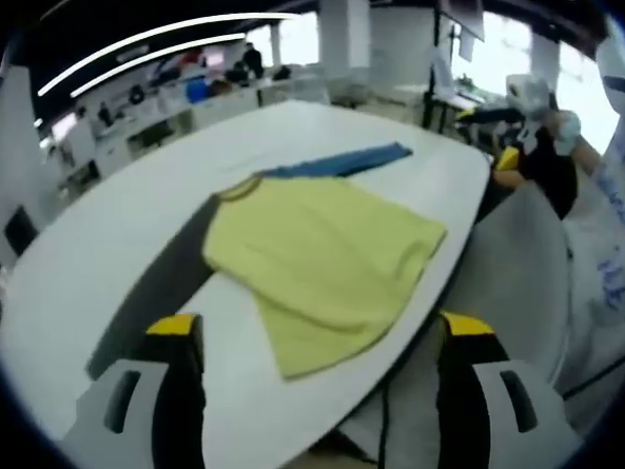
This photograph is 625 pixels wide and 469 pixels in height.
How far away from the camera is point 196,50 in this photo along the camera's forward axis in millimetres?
3877

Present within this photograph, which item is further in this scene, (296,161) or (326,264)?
(296,161)

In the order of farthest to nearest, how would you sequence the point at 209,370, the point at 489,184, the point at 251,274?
the point at 489,184, the point at 251,274, the point at 209,370

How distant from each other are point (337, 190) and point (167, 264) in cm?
36.8

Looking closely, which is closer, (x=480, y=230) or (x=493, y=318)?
(x=493, y=318)

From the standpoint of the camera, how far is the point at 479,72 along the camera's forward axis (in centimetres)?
213.2

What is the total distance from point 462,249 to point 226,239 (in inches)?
16.43

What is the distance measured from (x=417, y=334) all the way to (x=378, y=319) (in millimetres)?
61

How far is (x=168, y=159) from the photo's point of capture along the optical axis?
0.69 m

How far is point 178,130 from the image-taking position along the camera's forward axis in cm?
253.9

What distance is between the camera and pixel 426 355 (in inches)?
8.89

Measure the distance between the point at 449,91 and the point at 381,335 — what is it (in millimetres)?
1087

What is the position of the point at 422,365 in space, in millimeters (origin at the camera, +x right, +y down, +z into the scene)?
(132, 162, 217)

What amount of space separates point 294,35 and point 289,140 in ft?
18.95

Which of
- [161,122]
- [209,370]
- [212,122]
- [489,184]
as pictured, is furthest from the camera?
[161,122]

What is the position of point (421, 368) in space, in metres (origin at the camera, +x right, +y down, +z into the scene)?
(0.129, 0.164, 0.213)

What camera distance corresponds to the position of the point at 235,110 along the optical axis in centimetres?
214.0

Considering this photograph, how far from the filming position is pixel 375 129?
0.76 meters

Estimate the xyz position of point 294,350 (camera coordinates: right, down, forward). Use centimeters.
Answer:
(-2.2, 13.6, 23.7)

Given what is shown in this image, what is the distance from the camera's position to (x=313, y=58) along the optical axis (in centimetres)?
414.0

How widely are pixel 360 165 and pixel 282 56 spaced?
624.0 cm

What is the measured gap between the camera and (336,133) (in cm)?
73.3

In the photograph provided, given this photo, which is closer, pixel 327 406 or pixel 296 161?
pixel 327 406
